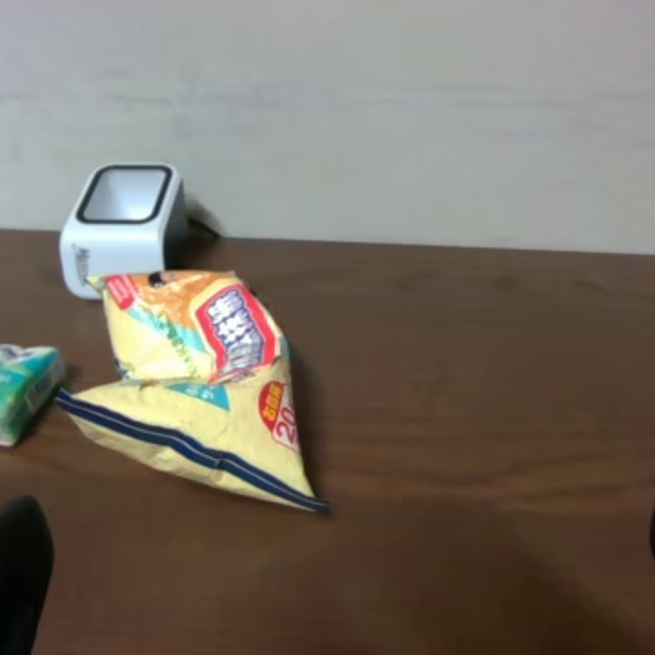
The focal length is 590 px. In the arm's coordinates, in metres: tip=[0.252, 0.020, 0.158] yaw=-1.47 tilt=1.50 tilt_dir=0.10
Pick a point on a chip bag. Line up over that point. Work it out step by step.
Chip bag: pixel (201, 417)
Where the gripper would land: below the picture
Gap right in the picture ≈ -0.066 m
Gap up in the picture ≈ 0.155 m
Picture right, in the arm's axes = (cos(yaw), sin(yaw)) = (cos(-1.47), sin(-1.47)) = (0.101, -0.995)
Picture up, in the arm's axes = (-sin(yaw), cos(yaw)) = (0.995, 0.101)
Move = gap right * picture right + gap up * picture up = -0.066 * (0.101, -0.995) + 0.155 * (0.995, 0.101) = (0.148, 0.081) m
Goal = tip + move = (0.252, 0.020) + (0.148, 0.081) = (0.400, 0.101) m
Length of the move = sqrt(0.148^2 + 0.081^2) = 0.169 m
Already lined up (within 0.02 m)? 0.169 >= 0.02, so no
